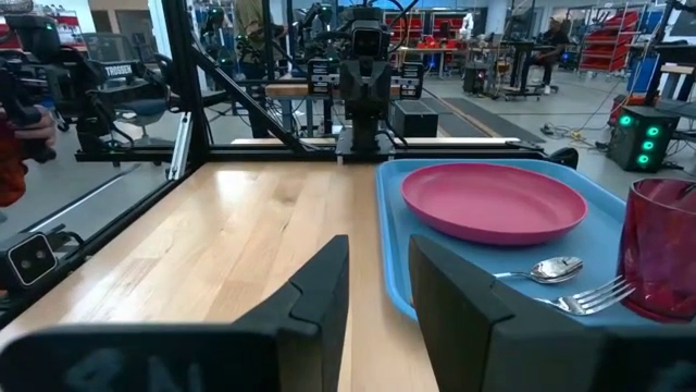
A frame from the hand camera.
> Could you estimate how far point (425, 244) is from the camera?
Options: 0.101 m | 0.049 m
0.101 m
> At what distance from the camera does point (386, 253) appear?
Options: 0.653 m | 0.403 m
0.403 m
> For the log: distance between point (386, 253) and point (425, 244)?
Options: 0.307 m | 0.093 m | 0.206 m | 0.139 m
0.307 m
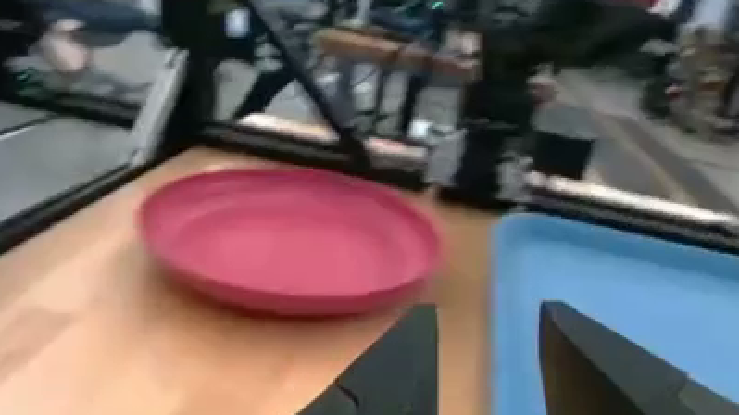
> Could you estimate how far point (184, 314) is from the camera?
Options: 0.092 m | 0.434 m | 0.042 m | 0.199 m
0.434 m
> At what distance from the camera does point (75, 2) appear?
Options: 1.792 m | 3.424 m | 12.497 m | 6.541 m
3.424 m
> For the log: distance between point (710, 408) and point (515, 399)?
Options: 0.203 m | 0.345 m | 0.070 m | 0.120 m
0.345 m
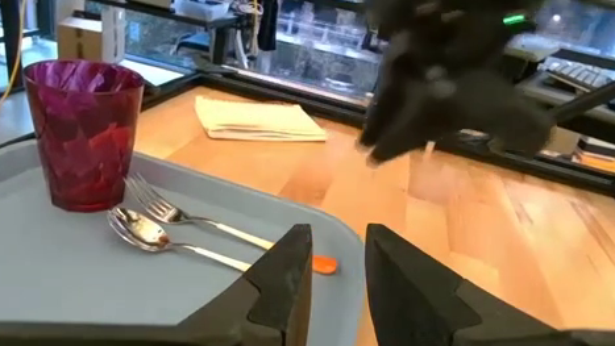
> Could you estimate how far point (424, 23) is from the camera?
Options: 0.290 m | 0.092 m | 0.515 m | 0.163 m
0.290 m
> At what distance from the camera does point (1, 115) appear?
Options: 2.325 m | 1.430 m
2.325 m
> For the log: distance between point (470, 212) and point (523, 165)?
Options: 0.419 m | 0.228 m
0.228 m
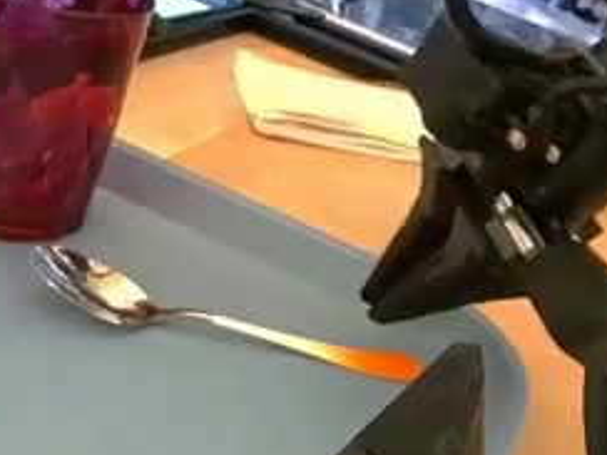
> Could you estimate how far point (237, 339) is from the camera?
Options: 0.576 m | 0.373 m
0.373 m
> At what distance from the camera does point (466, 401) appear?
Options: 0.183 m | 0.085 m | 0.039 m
0.085 m
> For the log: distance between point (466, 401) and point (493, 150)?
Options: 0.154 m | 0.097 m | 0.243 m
0.243 m
